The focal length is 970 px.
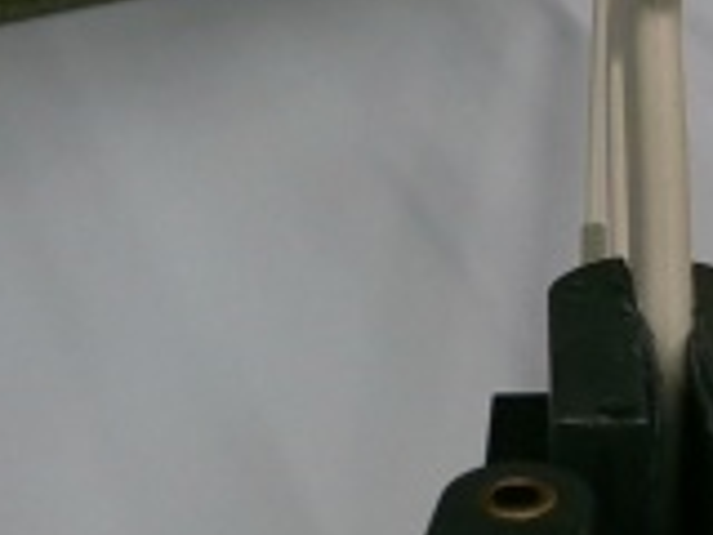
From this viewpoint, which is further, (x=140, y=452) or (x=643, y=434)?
(x=140, y=452)

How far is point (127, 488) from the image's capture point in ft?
0.741

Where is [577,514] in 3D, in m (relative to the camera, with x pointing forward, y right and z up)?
(0.068, 0.016, -0.018)

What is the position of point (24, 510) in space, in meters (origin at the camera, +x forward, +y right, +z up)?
(0.224, -0.068, -0.052)

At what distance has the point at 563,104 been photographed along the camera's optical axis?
0.306m

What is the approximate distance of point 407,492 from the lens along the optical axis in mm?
221

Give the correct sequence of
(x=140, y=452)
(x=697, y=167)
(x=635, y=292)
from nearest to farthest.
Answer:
(x=635, y=292), (x=140, y=452), (x=697, y=167)

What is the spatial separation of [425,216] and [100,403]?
0.097 m

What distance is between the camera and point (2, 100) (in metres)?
0.311

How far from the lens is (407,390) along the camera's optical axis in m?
0.239

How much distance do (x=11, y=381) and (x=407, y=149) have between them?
0.401ft

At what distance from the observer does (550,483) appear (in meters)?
0.072

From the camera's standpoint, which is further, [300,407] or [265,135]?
[265,135]

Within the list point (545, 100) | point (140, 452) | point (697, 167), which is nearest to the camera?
point (140, 452)

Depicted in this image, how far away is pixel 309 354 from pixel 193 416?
0.100 feet

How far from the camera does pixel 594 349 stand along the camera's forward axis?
0.285 ft

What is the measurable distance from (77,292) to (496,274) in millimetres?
106

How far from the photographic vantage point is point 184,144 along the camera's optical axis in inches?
11.71

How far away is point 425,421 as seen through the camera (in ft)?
0.763

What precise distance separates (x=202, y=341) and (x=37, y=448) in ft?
0.141

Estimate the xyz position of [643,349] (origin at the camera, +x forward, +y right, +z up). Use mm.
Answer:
(88, 27, -8)

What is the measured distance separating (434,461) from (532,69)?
150mm
